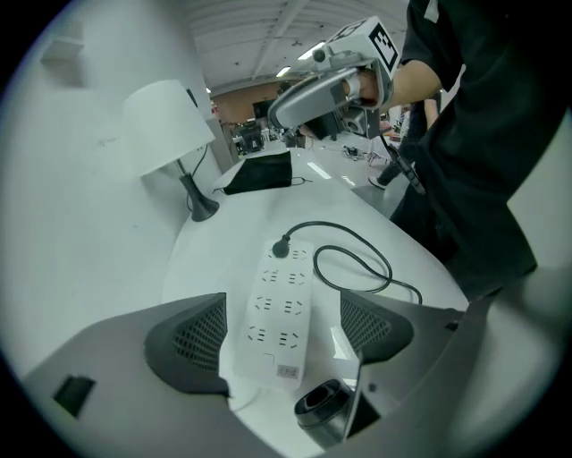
Along the viewing axis, the surface at 209,232 lies beyond the surface at 380,216 by 0.045 metres.
The distance between the lens and the surface at 193,165 is 0.530 metres.
The distance from the camera to the surface at 342,244 comes out to 0.253 metres.
Seen from the camera, the surface at 200,283 lies at a depth of 0.236 metres.
The estimated depth of the surface at 183,283 from the camera is 0.238 metres.
The camera depth at the surface at 168,299 is 0.214 metres.
The straight-line distance between the surface at 209,232 and the surface at 183,283 is 0.144 metres.
